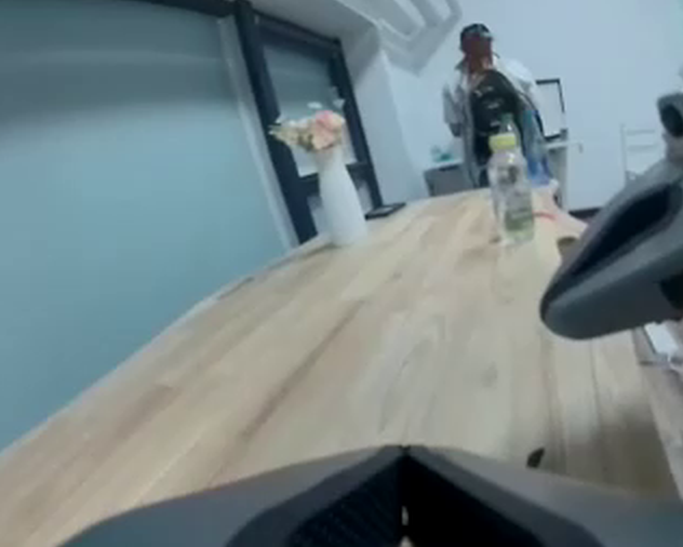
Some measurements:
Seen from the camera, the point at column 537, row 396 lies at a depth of 17.4 centimetres.
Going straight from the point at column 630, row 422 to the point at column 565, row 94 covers 340.2 centimetres.
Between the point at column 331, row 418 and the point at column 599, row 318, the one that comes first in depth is the point at column 599, row 318.
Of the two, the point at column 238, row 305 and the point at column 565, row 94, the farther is the point at column 565, row 94.
